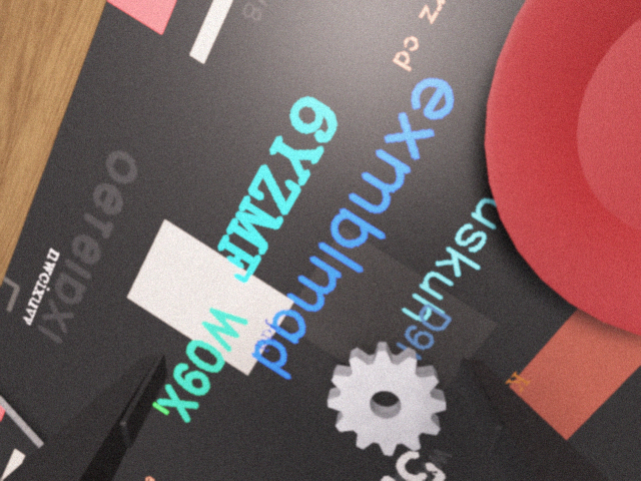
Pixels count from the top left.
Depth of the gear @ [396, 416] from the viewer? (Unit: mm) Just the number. 162
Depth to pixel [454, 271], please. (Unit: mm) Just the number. 154
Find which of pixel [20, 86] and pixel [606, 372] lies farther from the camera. pixel [20, 86]
